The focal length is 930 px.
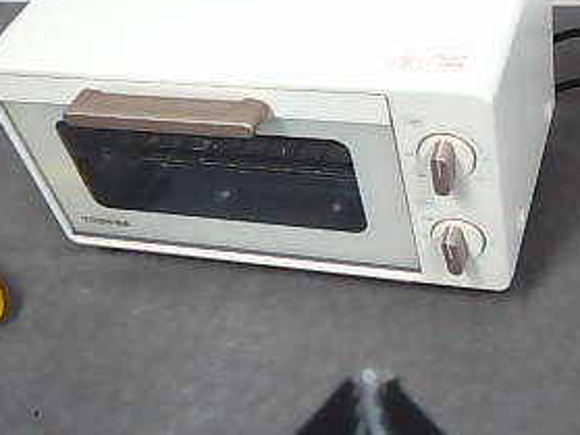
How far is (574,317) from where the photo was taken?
65.2cm

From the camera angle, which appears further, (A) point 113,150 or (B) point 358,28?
(A) point 113,150

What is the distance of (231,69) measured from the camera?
0.591m

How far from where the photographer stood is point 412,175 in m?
0.590

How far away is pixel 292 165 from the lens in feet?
2.060

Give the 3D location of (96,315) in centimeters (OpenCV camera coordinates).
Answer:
(-15.1, 7.7, 75.4)

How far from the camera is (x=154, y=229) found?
741mm

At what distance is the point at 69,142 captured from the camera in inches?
27.45

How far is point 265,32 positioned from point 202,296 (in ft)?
0.755

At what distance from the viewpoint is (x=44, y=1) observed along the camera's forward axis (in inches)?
27.52

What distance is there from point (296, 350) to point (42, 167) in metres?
0.238

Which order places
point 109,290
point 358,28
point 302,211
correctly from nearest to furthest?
point 358,28, point 302,211, point 109,290

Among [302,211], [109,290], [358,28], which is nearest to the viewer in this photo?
[358,28]

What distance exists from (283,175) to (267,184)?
0.064ft

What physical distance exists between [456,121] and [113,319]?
1.108 feet

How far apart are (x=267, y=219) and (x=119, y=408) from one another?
171mm

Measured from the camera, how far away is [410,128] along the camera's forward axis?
0.561m

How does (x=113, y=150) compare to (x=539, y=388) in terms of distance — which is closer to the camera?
(x=539, y=388)

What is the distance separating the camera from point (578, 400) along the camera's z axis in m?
0.606

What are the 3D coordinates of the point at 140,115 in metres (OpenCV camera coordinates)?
(-0.094, -0.065, 0.604)

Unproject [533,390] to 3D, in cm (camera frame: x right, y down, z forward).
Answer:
(16.3, 11.6, 61.9)

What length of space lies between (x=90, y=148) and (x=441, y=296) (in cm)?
27.9
